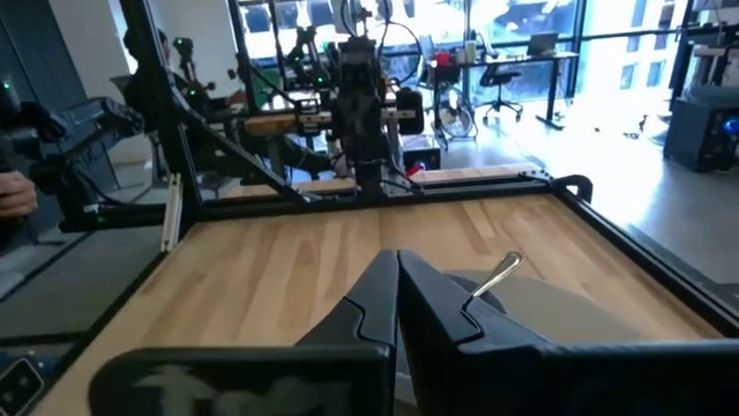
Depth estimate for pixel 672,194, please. 2.51 m
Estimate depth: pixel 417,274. 0.09 m
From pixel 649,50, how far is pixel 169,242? 5.34 m
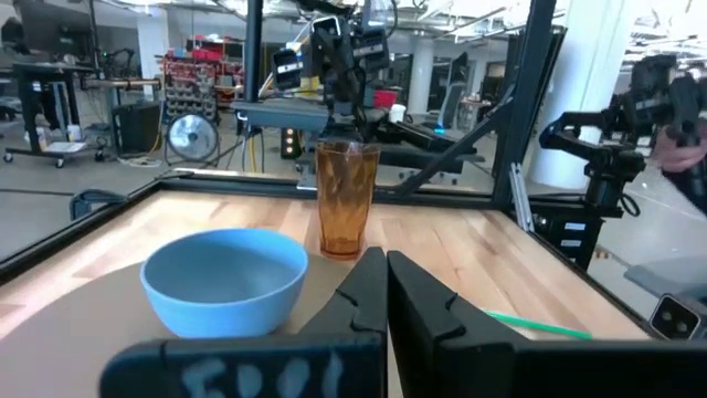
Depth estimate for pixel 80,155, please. 3.38 m
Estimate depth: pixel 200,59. 3.70 m
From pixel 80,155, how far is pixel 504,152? 3.97 m
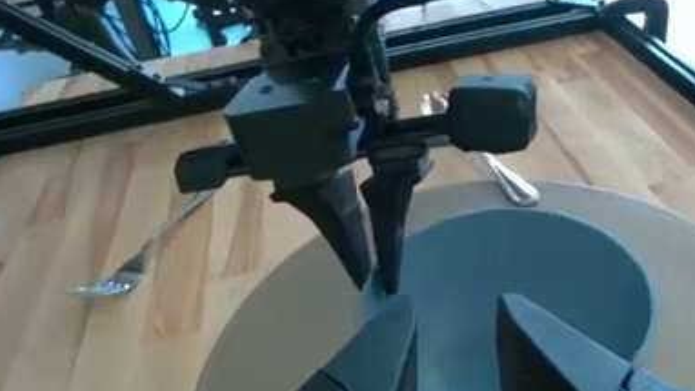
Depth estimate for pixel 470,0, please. 0.78 m
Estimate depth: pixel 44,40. 0.63 m
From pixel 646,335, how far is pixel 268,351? 0.23 m
